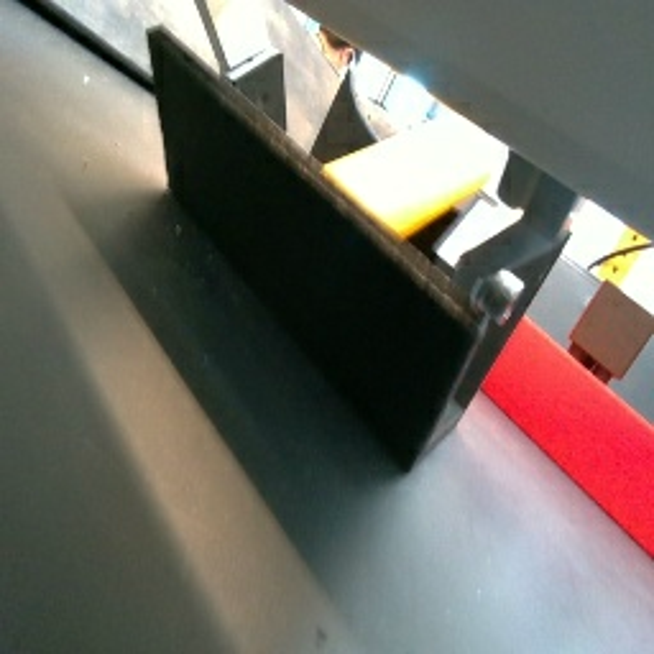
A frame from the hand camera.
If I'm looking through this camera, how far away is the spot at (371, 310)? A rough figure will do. 9 cm.
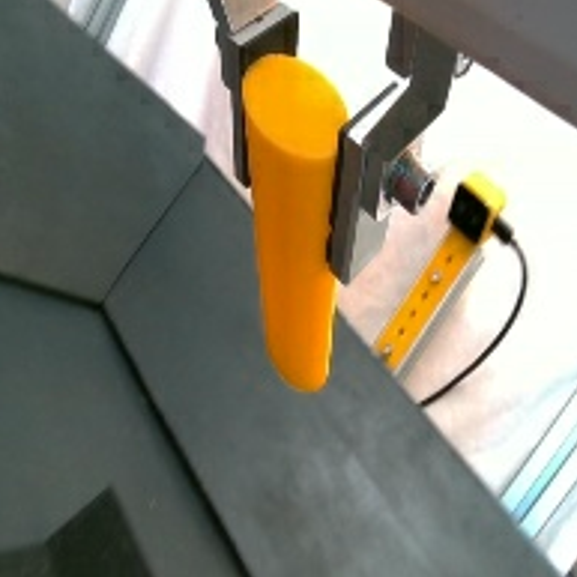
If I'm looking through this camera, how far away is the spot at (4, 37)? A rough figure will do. 39 cm.
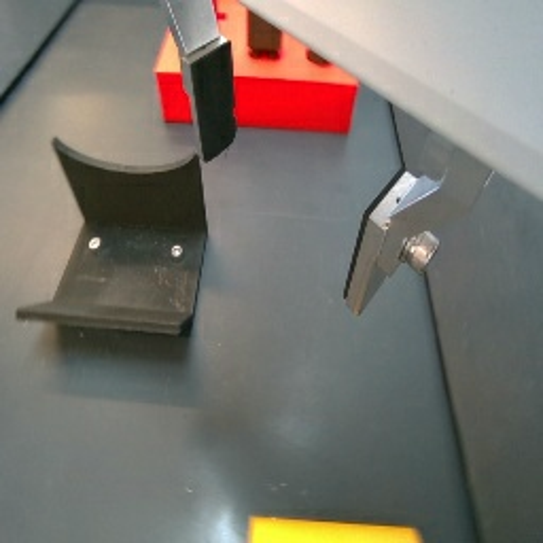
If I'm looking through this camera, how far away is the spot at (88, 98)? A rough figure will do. 42 cm.
